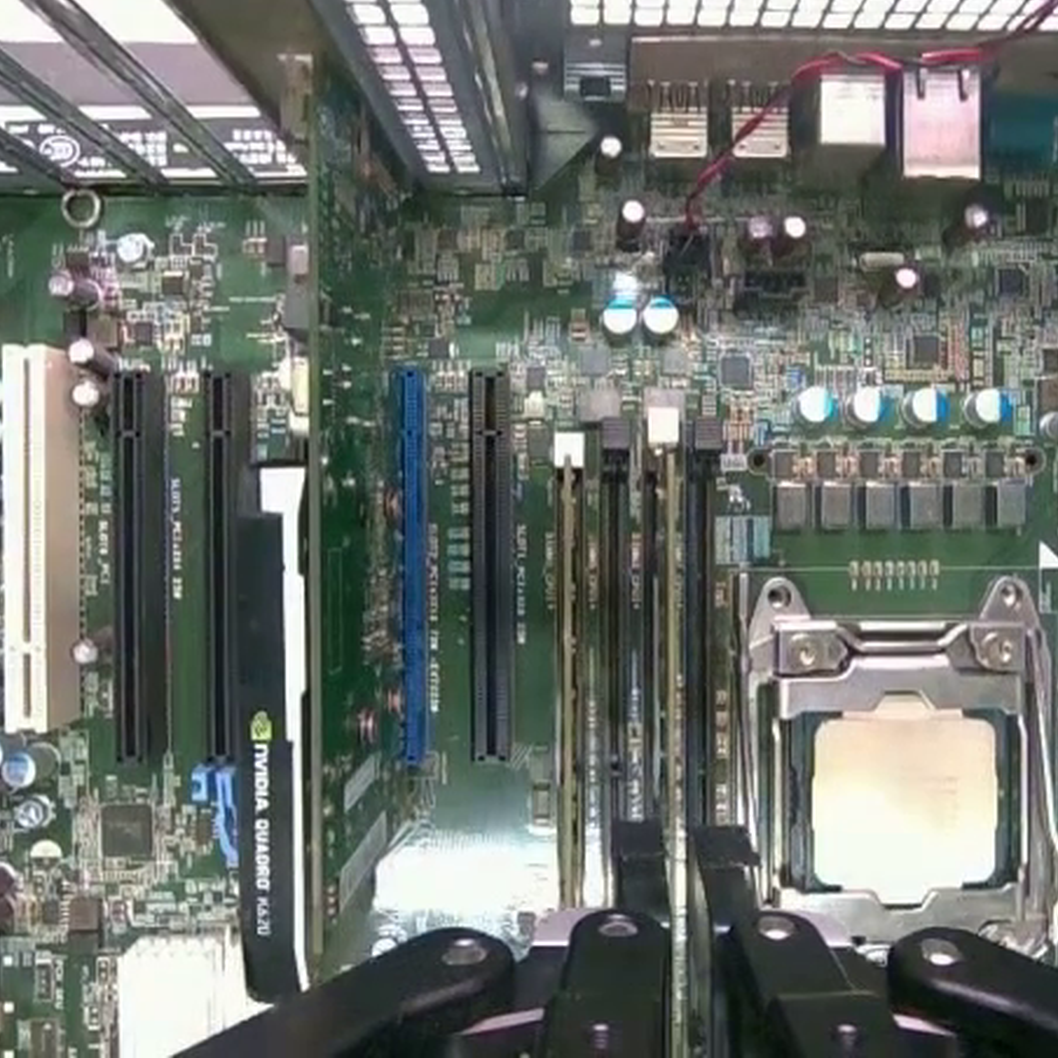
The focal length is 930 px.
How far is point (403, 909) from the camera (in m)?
0.22
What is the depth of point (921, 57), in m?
0.19
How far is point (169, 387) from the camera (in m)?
0.22
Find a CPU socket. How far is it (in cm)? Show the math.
Location: (900, 752)
Endpoints: (750, 766), (1054, 766)
Apparent size = 1054 - 750 = 304 px
True size ≈ 7.2 cm
Distance = focal length * true size / apparent size = 930 * 7.2 / 304 = 22.0 cm
